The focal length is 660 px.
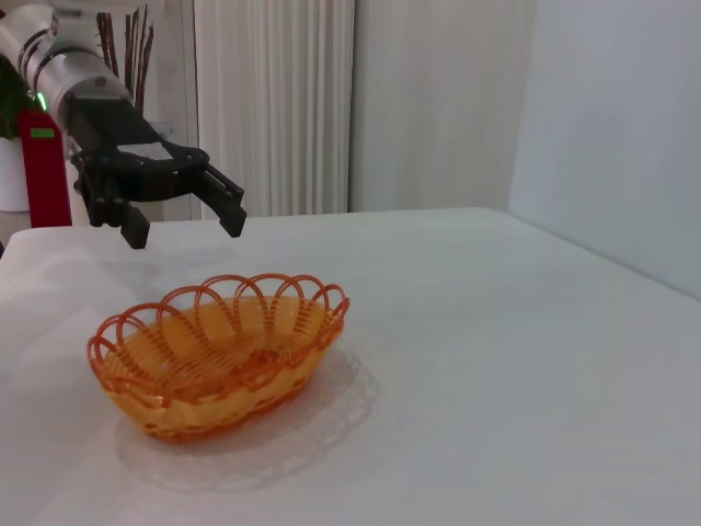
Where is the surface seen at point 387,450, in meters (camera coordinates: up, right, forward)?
(-0.100, 0.016, 0.357)

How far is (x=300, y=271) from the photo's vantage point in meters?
0.628

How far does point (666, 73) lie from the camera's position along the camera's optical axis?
0.608 meters

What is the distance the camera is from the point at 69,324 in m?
0.496

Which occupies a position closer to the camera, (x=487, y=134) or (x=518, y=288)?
(x=518, y=288)

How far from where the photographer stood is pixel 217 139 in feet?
5.028

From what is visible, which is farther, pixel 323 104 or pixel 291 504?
pixel 323 104

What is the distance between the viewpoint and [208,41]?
1480mm

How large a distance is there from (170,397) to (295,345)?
12.5 centimetres

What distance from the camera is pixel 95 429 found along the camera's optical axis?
36.7 centimetres

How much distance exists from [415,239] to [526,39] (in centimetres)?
40.0

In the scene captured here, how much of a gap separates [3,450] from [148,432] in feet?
0.238

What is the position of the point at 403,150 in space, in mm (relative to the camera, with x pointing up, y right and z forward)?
(234, 95, 1364)

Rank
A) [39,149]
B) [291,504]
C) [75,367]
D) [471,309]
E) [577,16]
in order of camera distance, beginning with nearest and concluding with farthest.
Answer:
[291,504] → [75,367] → [471,309] → [577,16] → [39,149]

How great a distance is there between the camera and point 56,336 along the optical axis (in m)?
0.477

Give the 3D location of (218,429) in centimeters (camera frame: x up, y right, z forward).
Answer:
(-9.1, -7.7, 37.0)

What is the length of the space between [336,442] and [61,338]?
0.232 m

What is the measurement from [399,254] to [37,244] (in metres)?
0.367

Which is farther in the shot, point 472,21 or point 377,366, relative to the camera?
point 472,21

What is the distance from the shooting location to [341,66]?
5.098 ft

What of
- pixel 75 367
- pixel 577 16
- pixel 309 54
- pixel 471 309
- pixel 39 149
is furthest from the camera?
pixel 39 149

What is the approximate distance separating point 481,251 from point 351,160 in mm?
978

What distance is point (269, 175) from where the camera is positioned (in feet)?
5.174
